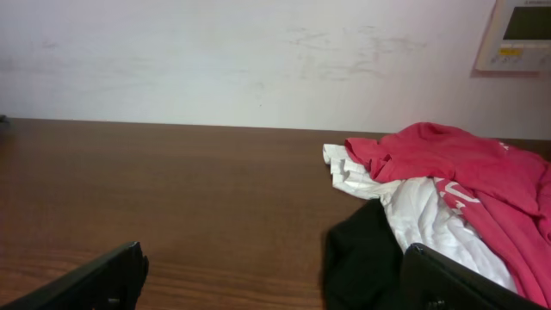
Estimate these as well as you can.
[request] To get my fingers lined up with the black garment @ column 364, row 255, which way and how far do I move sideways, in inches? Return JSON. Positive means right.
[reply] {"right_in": 3.7}
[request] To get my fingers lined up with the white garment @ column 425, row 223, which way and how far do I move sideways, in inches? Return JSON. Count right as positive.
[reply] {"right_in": 7.0}
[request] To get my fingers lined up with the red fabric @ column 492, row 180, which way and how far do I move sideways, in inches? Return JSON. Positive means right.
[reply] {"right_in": 11.3}
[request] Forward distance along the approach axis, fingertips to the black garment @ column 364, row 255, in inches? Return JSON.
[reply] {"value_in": 5.8}
